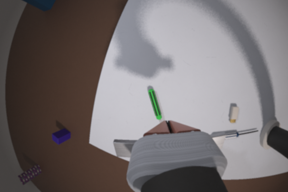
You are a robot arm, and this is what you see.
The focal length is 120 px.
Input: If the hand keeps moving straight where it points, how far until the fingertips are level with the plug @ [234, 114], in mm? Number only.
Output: 59
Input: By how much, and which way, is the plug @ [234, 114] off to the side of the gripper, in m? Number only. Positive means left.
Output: -0.164
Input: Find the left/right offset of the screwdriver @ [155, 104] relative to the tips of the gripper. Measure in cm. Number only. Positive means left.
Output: +1.4
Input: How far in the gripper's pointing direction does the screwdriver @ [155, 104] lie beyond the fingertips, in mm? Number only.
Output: 83
